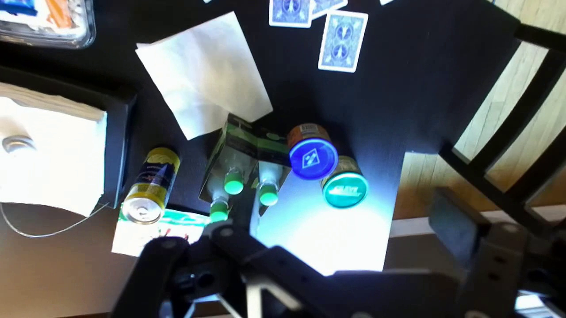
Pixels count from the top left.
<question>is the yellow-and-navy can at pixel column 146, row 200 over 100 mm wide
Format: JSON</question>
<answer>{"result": false}</answer>
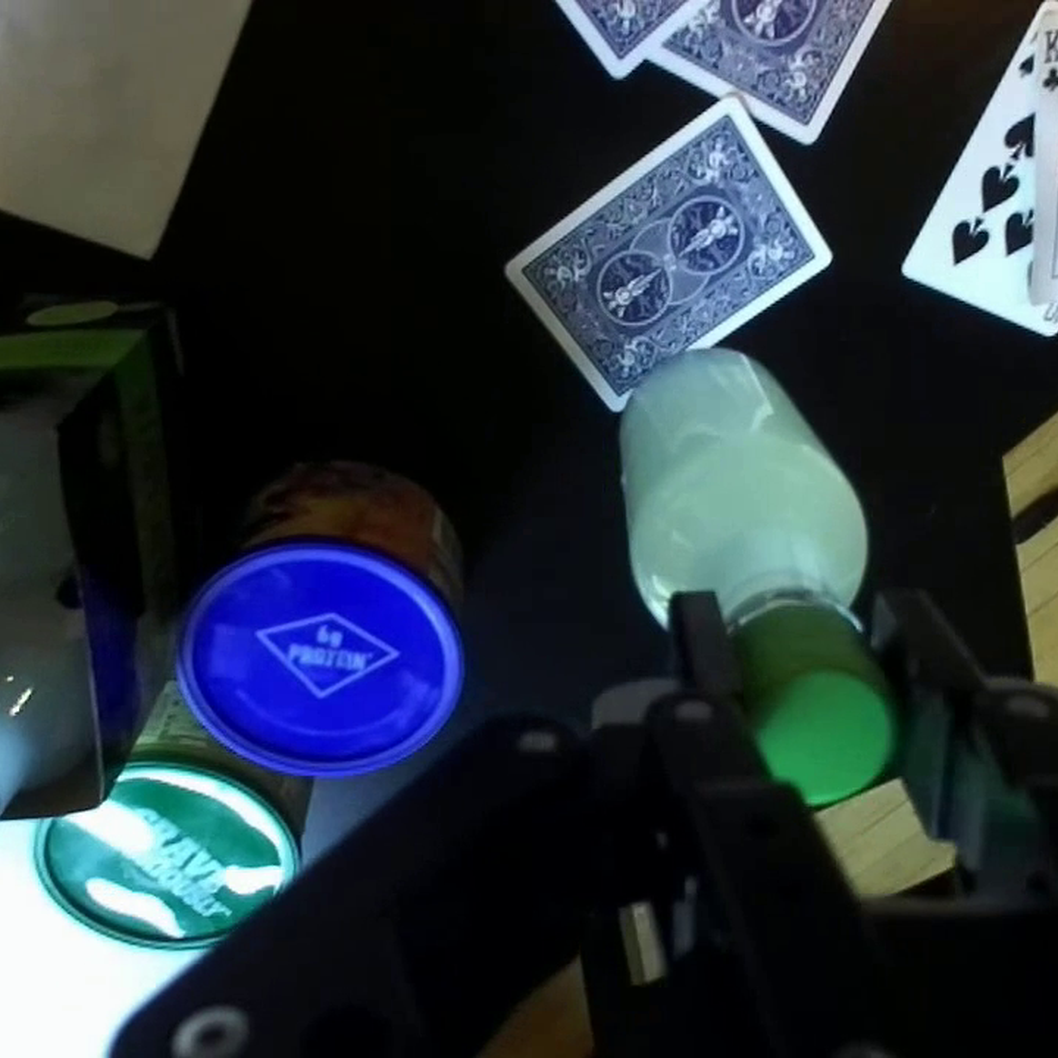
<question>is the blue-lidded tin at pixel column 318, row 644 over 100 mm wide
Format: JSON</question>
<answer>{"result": false}</answer>
